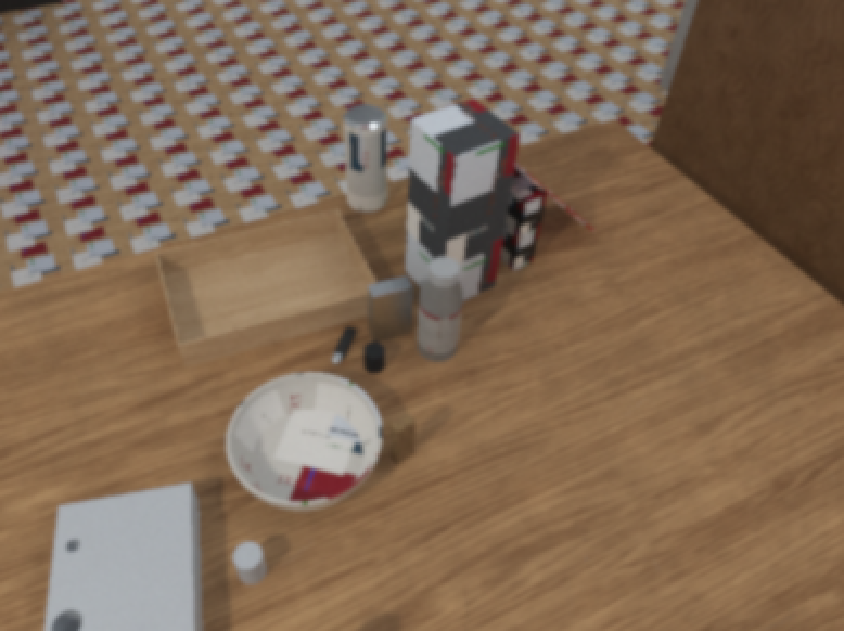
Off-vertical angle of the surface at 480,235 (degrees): 0°
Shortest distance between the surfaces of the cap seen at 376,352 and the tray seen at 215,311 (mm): 59 millimetres
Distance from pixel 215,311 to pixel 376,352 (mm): 204 millimetres
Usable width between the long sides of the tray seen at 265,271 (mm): 148 millimetres
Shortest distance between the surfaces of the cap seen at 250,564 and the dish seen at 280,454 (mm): 37 millimetres
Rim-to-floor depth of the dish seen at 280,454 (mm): 38 millimetres
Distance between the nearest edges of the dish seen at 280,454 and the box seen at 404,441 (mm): 8 millimetres
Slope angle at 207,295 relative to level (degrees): 0°
